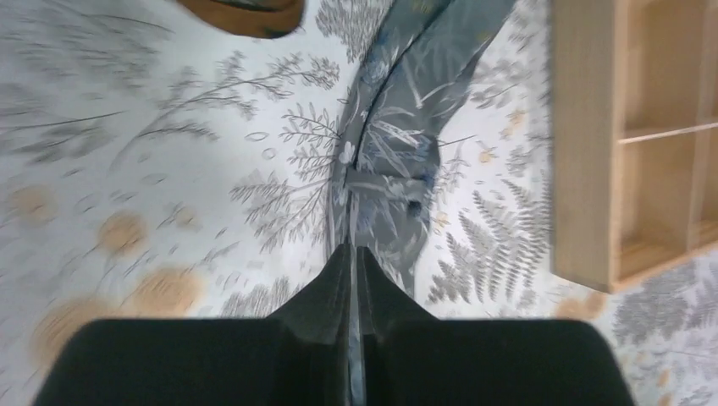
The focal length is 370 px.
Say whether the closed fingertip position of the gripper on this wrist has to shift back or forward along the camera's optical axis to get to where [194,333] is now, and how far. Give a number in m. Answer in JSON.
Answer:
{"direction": "back", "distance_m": 0.117}

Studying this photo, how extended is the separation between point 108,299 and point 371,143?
0.166m

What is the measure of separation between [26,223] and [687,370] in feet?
2.190

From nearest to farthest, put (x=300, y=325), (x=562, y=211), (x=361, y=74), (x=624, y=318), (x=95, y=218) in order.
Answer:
(x=300, y=325) < (x=95, y=218) < (x=361, y=74) < (x=562, y=211) < (x=624, y=318)

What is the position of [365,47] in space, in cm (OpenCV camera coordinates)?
(0.3, -9.8, 22.3)

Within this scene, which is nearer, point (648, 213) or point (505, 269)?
point (505, 269)

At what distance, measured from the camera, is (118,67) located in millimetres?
173

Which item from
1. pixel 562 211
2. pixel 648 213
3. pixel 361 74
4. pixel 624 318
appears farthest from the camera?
pixel 624 318

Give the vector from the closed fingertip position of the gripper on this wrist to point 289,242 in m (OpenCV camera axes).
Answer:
(-0.041, 0.003, 0.070)

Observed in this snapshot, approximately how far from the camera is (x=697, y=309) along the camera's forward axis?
1.462 feet

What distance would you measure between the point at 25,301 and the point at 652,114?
46.4 cm

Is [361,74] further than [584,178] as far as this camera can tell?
No

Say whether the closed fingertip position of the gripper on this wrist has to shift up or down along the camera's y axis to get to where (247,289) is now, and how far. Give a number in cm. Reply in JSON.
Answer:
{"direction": "down", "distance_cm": 3.0}

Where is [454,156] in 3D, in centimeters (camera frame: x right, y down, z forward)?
(6.7, -3.6, 26.1)

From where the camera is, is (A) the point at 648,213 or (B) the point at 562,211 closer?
(B) the point at 562,211

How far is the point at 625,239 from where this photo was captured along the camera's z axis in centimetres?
35.2

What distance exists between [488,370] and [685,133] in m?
0.386

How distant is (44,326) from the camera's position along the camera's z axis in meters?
0.175

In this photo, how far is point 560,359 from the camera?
31 millimetres

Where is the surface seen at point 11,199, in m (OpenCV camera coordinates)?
(-0.158, -0.003, 0.163)

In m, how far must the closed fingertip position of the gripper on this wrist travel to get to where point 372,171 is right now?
0.085

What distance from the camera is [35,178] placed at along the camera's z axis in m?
0.166

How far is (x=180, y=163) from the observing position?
0.190m

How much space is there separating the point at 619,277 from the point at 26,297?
38.5 centimetres

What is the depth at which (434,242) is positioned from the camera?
0.867 feet

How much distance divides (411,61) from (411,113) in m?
0.033

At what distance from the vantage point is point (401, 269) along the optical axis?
24.8 centimetres
